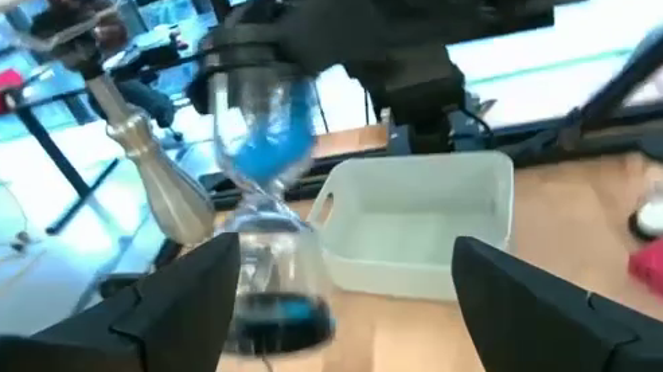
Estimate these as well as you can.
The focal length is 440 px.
If I drew a straight line from the surface at (647, 187) to the surface at (8, 224), how long would it be? Roughly is fine. Spell it out. Answer: three hundred thirty-six centimetres
The surface at (414, 118) closer than 30 centimetres to the lens? Answer yes or no. Answer: no
Quick one: depth of the surface at (487, 157)? Roughly is fine. Spell it out. Answer: forty-six centimetres
Please report how much more distance separates the camera from the surface at (647, 187) than from the surface at (630, 325). Roughly is fine. Spell it out. Answer: forty-one centimetres
Camera-to-surface at (619, 325) range? Roughly is fine. Spell it out. Answer: seven centimetres
Camera-to-surface at (624, 290) range? Roughly is fine. Spell it out. Answer: thirty-nine centimetres
The surface at (8, 224) — depth? Roughly is fine. Spell it out. Answer: two hundred seventy-four centimetres
How far is the surface at (414, 118) located from the surface at (619, 325)? Roughly is fine. Spell it out. Answer: forty-eight centimetres
